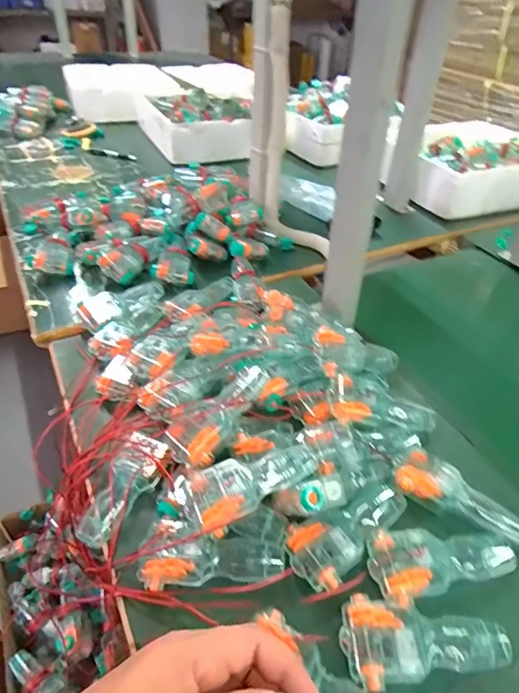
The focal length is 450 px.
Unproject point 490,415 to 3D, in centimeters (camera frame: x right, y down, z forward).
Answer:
(46.1, 13.8, 89.7)

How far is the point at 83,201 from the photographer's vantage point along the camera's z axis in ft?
2.995

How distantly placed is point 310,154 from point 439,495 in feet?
3.411

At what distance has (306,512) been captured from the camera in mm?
398

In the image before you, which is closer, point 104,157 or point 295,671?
point 295,671

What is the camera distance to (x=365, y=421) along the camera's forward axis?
0.492m

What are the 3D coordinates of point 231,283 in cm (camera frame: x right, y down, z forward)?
(-4.4, -9.9, 70.4)

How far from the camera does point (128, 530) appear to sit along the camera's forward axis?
44.6 centimetres

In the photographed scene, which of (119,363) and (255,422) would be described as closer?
(255,422)

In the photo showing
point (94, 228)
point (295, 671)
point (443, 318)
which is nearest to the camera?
point (295, 671)

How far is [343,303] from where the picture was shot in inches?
24.19

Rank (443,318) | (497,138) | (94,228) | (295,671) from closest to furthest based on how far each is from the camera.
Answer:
(295,671) → (94,228) → (443,318) → (497,138)

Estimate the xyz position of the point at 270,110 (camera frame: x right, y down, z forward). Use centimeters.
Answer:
(1.8, -38.3, 72.8)

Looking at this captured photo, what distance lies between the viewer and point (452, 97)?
1719 mm

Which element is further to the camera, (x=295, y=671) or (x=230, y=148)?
(x=230, y=148)

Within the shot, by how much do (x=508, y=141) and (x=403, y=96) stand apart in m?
0.368

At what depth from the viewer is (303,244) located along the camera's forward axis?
827 mm

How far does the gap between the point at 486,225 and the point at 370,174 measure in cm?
55.4

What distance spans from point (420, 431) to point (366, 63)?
386 millimetres

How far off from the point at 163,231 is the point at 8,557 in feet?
2.202

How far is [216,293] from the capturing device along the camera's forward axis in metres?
0.703

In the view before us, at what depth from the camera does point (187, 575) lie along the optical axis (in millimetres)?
384

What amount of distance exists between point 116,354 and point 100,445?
0.462 ft
